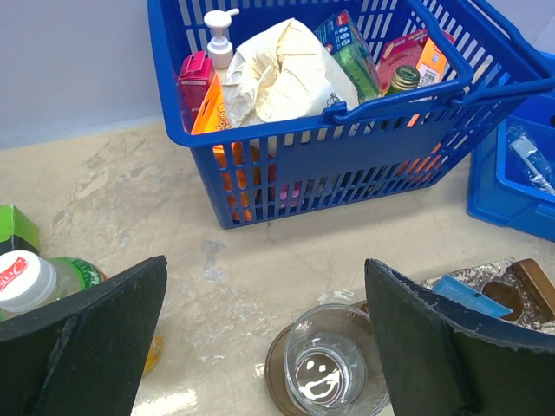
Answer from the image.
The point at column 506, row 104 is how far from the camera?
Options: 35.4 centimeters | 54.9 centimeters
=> 35.4 centimeters
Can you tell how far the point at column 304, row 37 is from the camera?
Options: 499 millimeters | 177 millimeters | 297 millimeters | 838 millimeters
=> 297 millimeters
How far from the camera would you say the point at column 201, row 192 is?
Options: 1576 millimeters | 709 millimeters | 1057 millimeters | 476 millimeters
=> 476 millimeters
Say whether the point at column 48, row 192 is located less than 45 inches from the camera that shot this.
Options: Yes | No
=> Yes
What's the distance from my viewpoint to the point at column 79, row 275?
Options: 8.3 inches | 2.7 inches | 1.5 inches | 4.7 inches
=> 8.3 inches
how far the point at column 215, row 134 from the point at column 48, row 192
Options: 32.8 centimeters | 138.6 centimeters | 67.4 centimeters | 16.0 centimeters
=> 32.8 centimeters
